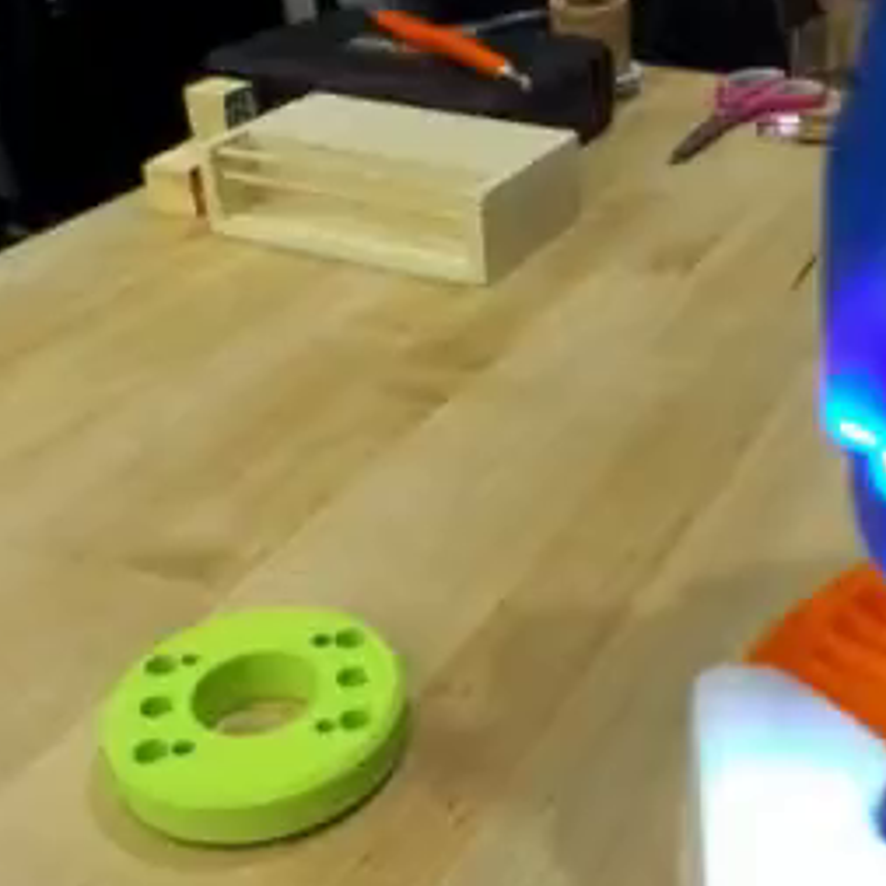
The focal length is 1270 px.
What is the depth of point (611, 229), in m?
0.747
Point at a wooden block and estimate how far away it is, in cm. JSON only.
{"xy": [428, 194], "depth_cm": 68.2}
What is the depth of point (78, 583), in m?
0.463
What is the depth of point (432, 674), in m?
0.424
